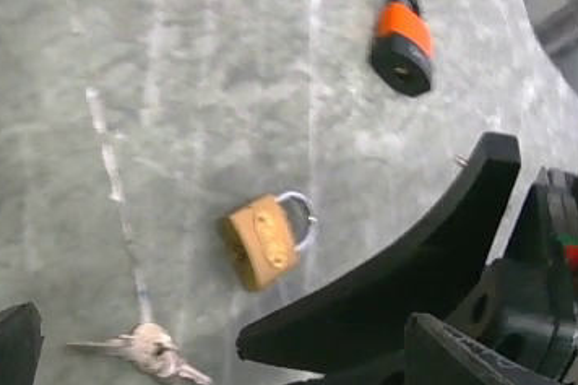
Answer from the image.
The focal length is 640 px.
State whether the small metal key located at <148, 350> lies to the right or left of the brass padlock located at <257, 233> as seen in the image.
left

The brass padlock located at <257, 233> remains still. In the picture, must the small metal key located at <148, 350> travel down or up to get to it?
up

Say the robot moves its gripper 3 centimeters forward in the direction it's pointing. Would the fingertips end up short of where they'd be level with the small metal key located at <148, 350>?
Yep

